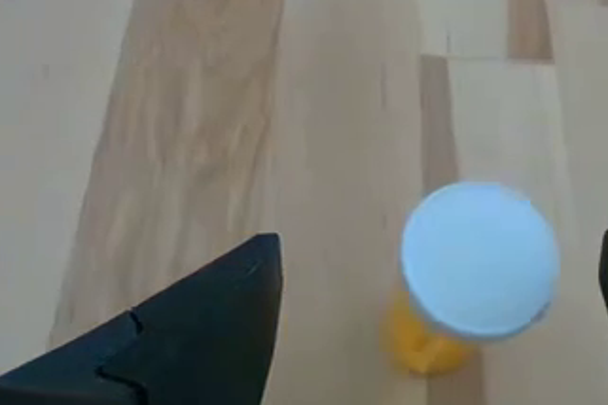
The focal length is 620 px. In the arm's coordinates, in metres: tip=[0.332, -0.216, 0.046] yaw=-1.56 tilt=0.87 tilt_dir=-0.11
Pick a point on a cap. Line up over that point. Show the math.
Cap: pixel (480, 258)
Where the gripper would land: (441, 260)
Offset right in the image ≈ 0.004 m
Offset up in the image ≈ -0.003 m
Image right, in the arm's axes = (cos(yaw), sin(yaw)) = (cos(-1.56), sin(-1.56)) = (0.011, -1.000)
Image up, in the arm's axes = (-sin(yaw), cos(yaw)) = (1.000, 0.011)
Move = offset right × image right + offset up × image up = 0.004 × (0.011, -1.000) + (-0.003) × (1.000, 0.011) = (-0.003, -0.004) m
New position = tip + move = (0.332, -0.216) + (-0.003, -0.004) = (0.329, -0.220) m
Length of the move = √((-0.003)² + (-0.004)²) = 0.005 m
Already lined up (within 0.02 m)? 0.005 < 0.02, so yes
